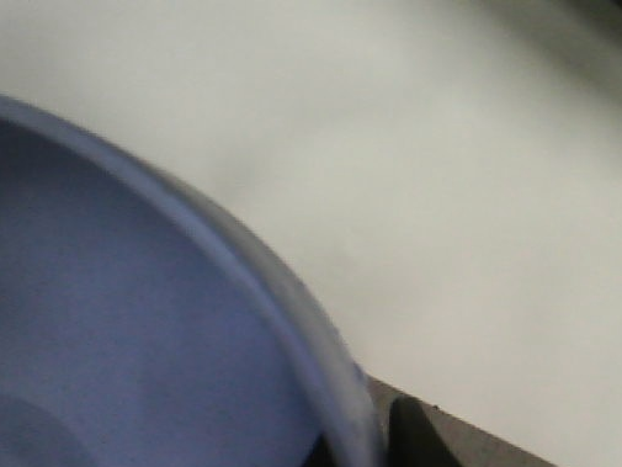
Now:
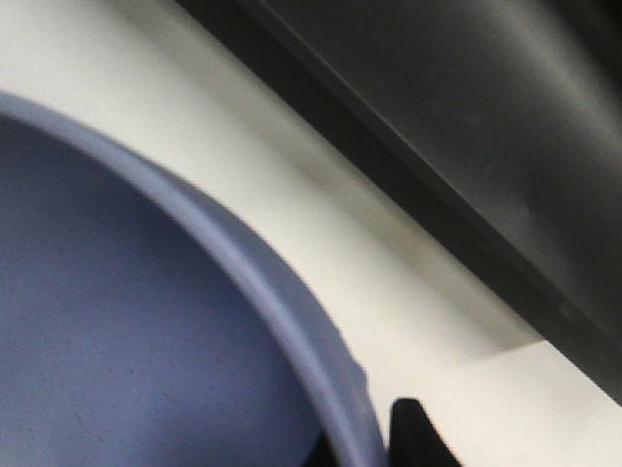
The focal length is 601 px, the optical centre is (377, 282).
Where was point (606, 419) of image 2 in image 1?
out of view
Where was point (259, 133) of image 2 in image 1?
out of view
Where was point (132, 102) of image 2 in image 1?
out of view
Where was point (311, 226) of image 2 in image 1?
[419, 31]
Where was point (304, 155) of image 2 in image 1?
out of view
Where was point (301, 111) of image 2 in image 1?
out of view
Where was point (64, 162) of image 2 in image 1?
moved
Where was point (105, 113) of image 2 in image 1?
out of view
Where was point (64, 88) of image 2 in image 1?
out of view
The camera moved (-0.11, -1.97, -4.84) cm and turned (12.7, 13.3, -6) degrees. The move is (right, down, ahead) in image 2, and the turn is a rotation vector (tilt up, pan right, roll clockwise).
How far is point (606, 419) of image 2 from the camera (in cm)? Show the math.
In image 1: out of view, so can't triangulate
Depth by eye: about 44.0 cm
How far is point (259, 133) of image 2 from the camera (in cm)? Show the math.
In image 1: out of view, so can't triangulate
Depth by eye: about 30.7 cm
